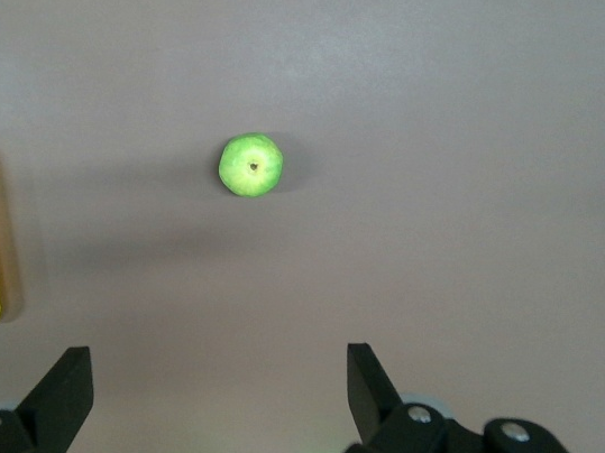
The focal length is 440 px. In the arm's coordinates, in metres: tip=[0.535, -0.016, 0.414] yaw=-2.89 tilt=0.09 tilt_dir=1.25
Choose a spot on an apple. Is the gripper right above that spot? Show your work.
Apple: pixel (251, 159)
Spot straight below the gripper: (251, 188)
Error right in the picture: about 0.001 m
Error up in the picture: about 0.034 m
Picture right, in the arm's axes = (cos(yaw), sin(yaw)) = (cos(-2.89), sin(-2.89)) = (-0.969, -0.249)
Picture up, in the arm's axes = (-sin(yaw), cos(yaw)) = (0.249, -0.969)
Move = error right * picture right + error up * picture up = 0.001 * (-0.969, -0.249) + 0.034 * (0.249, -0.969) = (0.007, -0.033) m
Goal = tip + move = (0.535, -0.016) + (0.007, -0.033) = (0.542, -0.049) m
Distance to move = sqrt(0.007^2 + (-0.033)^2) = 0.034 m
Lined up (within 0.02 m)? 0.034 >= 0.02, so no
